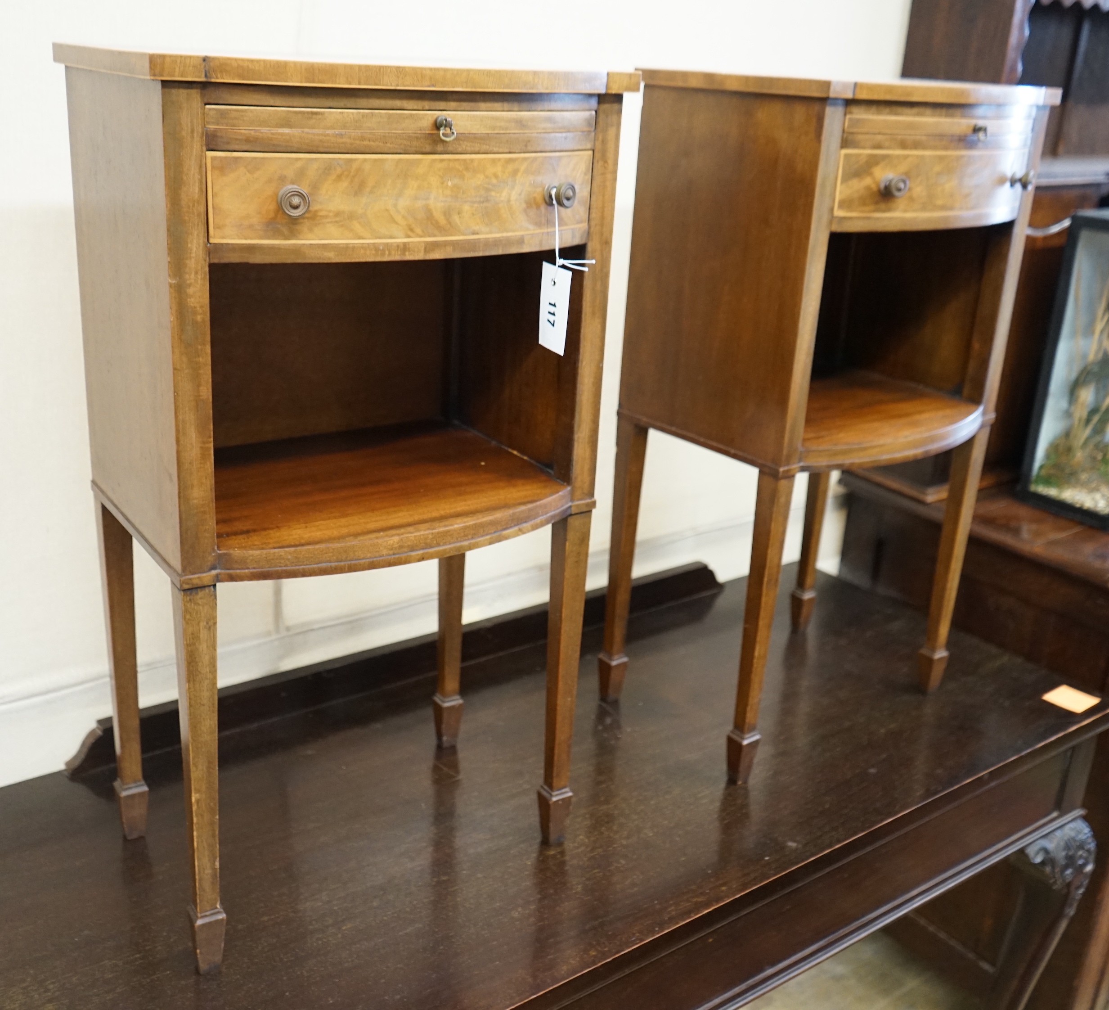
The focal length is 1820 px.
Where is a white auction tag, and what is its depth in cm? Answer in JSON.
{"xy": [554, 308], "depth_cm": 151.1}
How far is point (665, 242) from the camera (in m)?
1.77
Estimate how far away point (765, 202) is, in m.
1.65
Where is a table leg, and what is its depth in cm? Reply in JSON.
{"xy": [199, 766], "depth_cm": 143.0}
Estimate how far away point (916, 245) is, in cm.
197.8
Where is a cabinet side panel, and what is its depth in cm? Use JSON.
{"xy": [127, 298], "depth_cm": 139.9}
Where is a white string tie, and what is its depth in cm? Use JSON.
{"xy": [557, 256], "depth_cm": 147.2}
